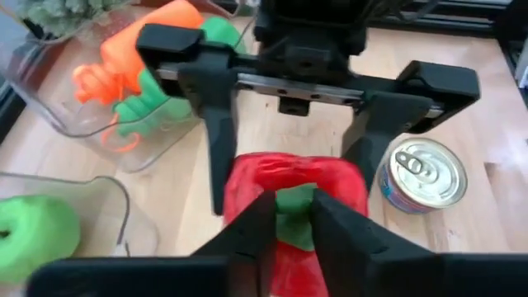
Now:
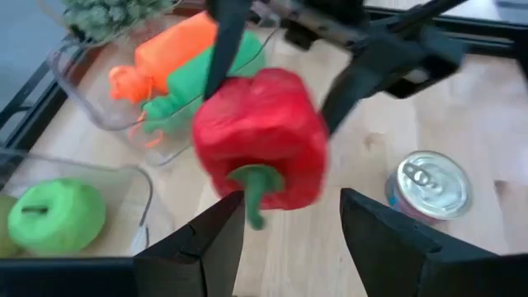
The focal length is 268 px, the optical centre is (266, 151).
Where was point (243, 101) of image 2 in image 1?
moved
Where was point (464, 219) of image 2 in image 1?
[459, 205]
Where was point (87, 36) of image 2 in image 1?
[45, 32]
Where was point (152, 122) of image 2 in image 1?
[125, 124]
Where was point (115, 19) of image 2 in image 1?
[74, 10]
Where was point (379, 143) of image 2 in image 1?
hidden
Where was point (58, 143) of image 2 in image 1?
[20, 154]
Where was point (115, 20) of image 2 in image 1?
[75, 11]
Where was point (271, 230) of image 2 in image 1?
hidden
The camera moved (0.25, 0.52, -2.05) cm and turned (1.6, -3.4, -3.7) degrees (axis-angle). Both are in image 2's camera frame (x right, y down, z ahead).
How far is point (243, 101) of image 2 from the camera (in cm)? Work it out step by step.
Match in image 1: it moved, so can't triangulate
Depth by eye: about 12.9 cm
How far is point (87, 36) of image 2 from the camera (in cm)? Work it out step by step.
Match in image 1: (45, 32)
Lens distortion: small
Without the rotation = (45, 32) rotated by (-1.6, 3.4, 3.7) degrees = (80, 33)
Parallax in x = 80 - 87 = -7 px, too small to triangulate
Depth by eye: about 37.8 cm
